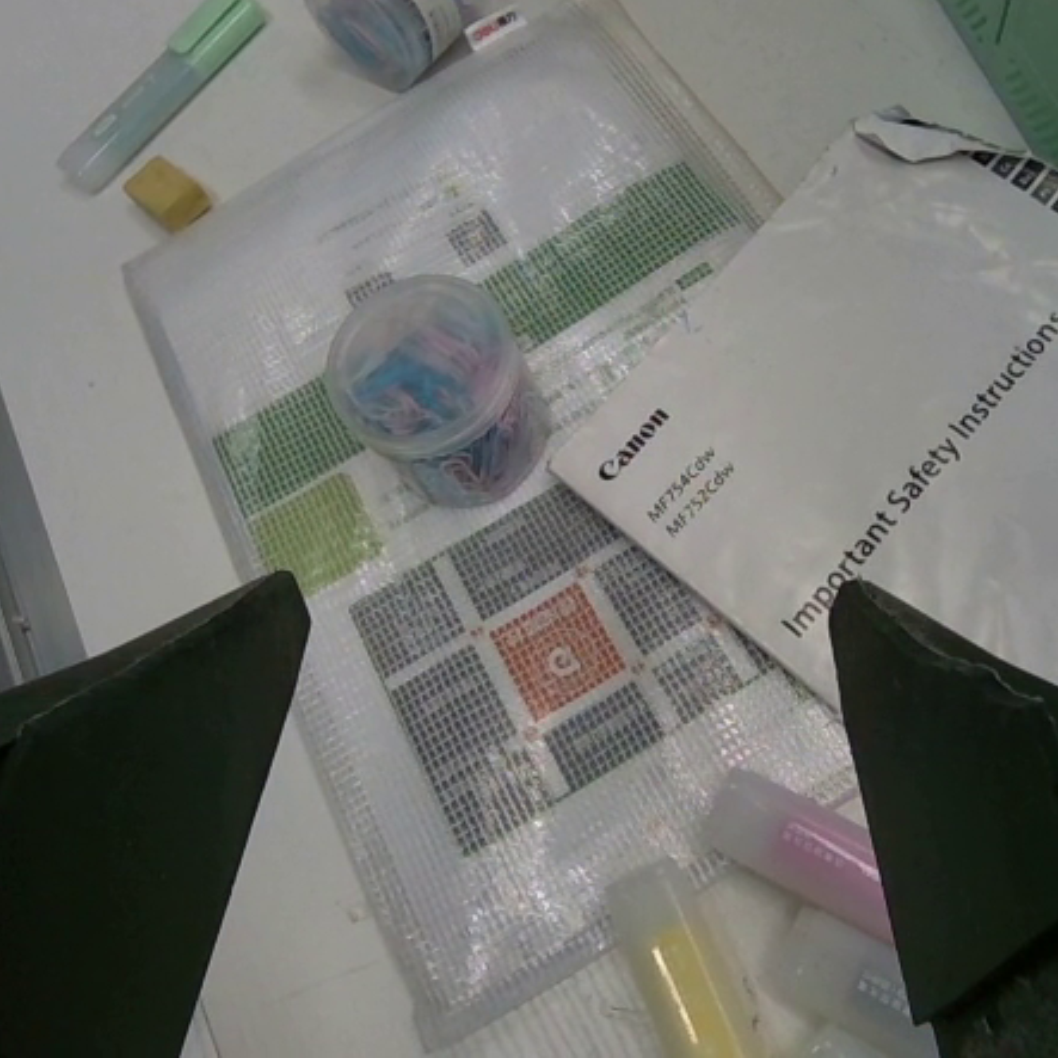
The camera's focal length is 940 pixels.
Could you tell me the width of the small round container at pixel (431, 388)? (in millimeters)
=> About 56 mm.
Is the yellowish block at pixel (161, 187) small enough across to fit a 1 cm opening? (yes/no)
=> no
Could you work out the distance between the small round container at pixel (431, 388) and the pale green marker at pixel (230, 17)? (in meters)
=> It comes to 0.26 m.
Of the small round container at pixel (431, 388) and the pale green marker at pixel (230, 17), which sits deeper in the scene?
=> The pale green marker is the farther one.
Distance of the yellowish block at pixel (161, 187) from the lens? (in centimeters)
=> The yellowish block at pixel (161, 187) sits about 39 cm away.
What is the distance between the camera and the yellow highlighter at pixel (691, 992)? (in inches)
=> It's roughly 10 in from the lens.
